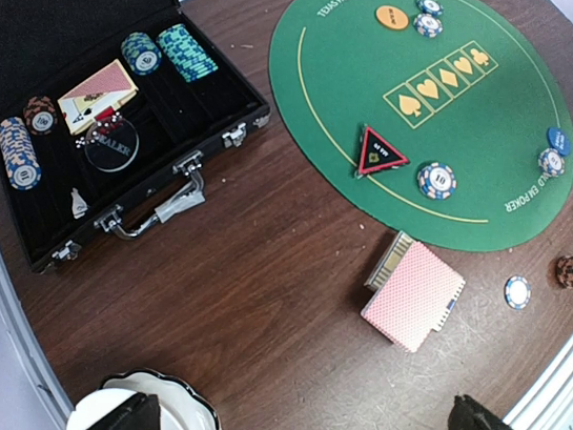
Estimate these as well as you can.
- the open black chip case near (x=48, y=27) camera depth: 31 centimetres
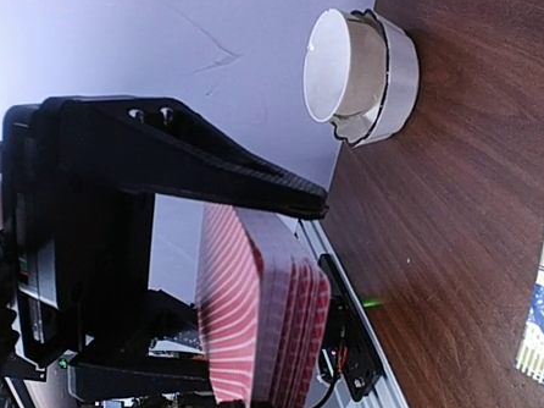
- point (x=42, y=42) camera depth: 44 centimetres
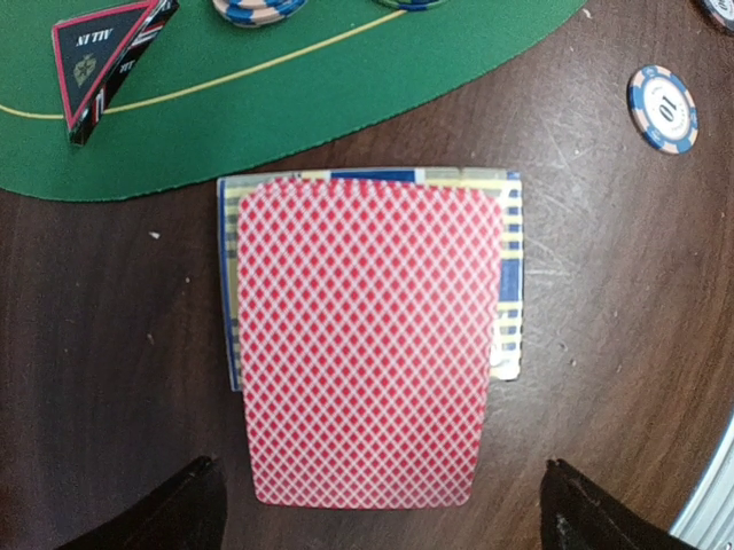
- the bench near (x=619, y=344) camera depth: 13 centimetres
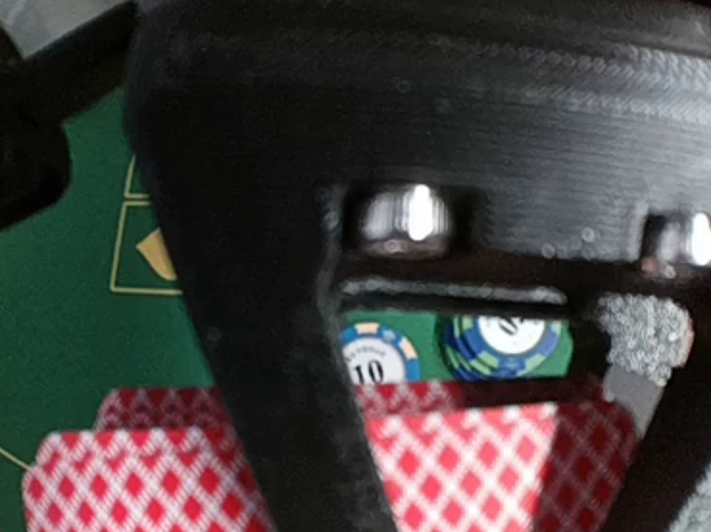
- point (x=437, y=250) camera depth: 4 centimetres
